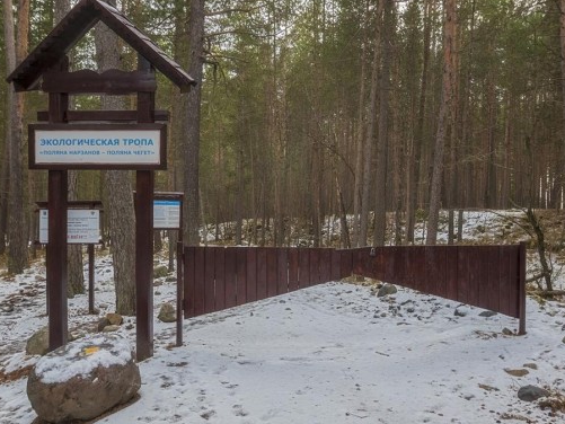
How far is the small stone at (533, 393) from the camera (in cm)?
417.6
